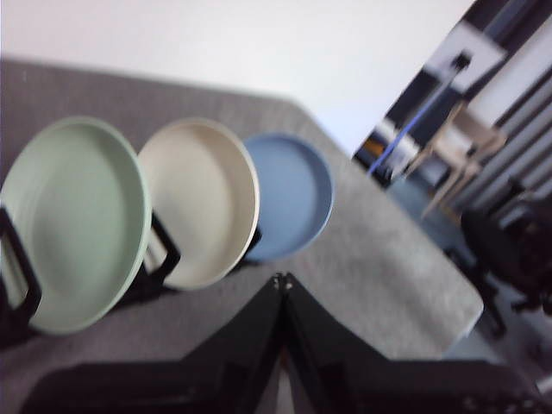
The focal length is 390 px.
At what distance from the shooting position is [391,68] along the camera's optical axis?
1424 millimetres

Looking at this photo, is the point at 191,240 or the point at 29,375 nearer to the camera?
the point at 29,375

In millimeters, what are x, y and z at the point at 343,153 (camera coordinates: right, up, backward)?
(172, 151, -1094)

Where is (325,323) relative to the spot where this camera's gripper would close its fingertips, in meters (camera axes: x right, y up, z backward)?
(0.011, -0.001, 0.038)

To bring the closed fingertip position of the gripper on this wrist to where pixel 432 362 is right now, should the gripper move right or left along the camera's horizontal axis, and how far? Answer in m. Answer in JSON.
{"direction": "right", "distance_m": 0.022}

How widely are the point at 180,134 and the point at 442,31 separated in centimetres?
131.5

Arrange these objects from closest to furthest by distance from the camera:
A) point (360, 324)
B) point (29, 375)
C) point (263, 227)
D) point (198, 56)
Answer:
point (29, 375)
point (263, 227)
point (360, 324)
point (198, 56)

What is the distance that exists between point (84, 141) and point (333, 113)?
1.143m

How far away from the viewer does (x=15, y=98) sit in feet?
1.945

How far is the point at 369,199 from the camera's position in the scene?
3.181 ft

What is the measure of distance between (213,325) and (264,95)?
78.7cm

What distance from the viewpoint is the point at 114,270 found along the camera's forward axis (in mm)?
360

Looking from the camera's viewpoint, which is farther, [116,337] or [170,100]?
[170,100]

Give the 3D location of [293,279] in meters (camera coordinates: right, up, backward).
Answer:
(0.004, -0.023, -0.123)

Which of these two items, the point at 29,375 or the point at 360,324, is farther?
the point at 360,324

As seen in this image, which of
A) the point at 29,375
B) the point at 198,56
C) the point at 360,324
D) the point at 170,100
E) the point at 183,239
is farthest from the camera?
the point at 198,56

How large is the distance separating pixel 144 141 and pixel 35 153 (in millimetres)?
282

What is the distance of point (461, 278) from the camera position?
925 mm

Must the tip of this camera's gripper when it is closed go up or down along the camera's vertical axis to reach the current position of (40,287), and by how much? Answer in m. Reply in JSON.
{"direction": "down", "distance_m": 0.047}

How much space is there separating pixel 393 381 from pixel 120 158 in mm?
360

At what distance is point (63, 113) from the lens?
0.624 m

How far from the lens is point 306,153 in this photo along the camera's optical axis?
58.4cm

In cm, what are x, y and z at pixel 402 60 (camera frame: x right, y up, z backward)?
(43.6, 53.5, -143.1)

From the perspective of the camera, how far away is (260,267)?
603mm

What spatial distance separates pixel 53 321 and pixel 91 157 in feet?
0.517

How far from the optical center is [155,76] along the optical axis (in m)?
0.857

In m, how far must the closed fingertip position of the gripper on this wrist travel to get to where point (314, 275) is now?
0.535
